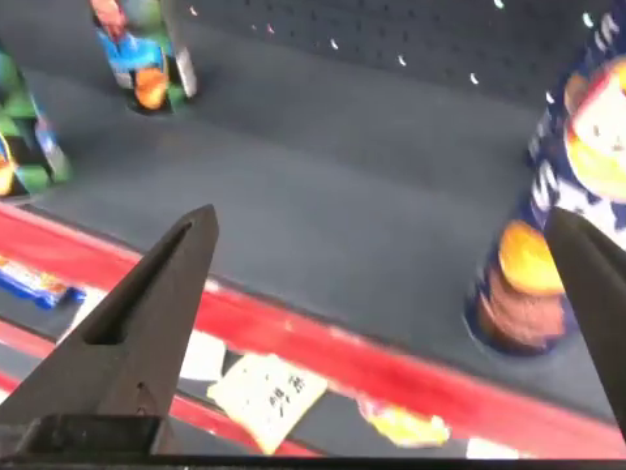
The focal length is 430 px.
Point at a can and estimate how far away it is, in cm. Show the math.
Location: (146, 52)
Edges: (108, 63), (179, 40)
Size in the image = √((179 - 108)² + (63 - 40)²) = 75 px
Actual size ≈ 5.7 cm
Depth = focal length × actual size / size in the image = 430 × 5.7 / 75 = 32.7 cm
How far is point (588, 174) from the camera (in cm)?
14.7
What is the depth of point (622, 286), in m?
0.089
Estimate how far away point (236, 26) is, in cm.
47.3
